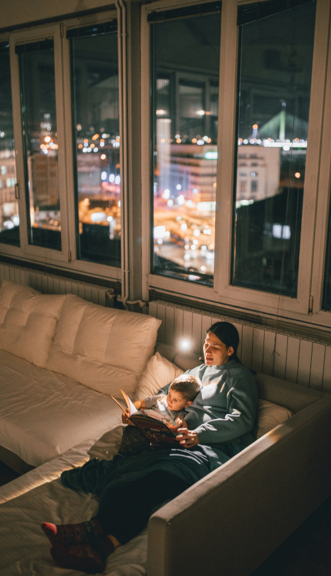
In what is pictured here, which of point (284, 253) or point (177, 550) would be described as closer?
point (177, 550)

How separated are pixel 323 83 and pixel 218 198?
0.85 meters

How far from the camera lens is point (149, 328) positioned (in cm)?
285

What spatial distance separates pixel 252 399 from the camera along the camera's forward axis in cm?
221

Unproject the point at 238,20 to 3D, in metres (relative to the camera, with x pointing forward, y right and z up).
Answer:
(2.62, 0.39, 1.44)

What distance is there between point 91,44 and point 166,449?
120 inches

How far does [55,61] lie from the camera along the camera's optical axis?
376 cm

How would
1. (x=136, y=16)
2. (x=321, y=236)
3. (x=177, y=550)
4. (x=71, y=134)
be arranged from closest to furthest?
(x=177, y=550) < (x=321, y=236) < (x=136, y=16) < (x=71, y=134)

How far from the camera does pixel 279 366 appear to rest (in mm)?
2641

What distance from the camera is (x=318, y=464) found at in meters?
2.20

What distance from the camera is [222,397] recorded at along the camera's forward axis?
2.25 m

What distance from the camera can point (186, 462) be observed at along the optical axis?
1.90 metres

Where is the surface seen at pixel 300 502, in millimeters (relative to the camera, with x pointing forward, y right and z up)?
(2129, 591, -938)

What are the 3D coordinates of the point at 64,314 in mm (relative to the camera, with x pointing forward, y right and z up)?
(3252, -674, -174)

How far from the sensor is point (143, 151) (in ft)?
10.8

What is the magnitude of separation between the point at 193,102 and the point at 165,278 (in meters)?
1.15

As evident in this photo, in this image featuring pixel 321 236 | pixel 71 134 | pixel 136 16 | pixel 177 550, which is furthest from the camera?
pixel 71 134

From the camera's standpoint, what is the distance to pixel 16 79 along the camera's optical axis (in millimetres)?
4160

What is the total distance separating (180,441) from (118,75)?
93.4 inches

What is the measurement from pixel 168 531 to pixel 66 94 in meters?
3.28

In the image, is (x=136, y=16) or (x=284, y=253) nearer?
(x=284, y=253)

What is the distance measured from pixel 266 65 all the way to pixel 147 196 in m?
1.14

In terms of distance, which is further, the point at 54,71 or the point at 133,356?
the point at 54,71
